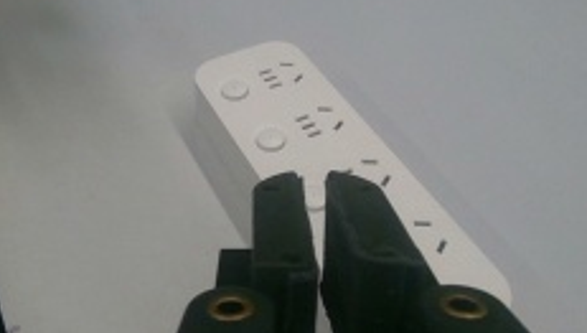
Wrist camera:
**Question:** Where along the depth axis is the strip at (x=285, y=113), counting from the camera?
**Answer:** Roughly 29.6 cm from the viewpoint.

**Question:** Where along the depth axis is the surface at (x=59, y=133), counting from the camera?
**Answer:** Roughly 31.9 cm from the viewpoint.

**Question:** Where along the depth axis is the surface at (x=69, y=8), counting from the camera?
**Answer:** Roughly 40.2 cm from the viewpoint.

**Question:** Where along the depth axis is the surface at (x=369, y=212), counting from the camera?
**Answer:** Roughly 8.3 cm from the viewpoint.

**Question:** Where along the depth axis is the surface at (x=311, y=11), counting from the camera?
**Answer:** Roughly 41.5 cm from the viewpoint.

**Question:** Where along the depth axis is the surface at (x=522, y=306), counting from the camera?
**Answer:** Roughly 26.5 cm from the viewpoint.

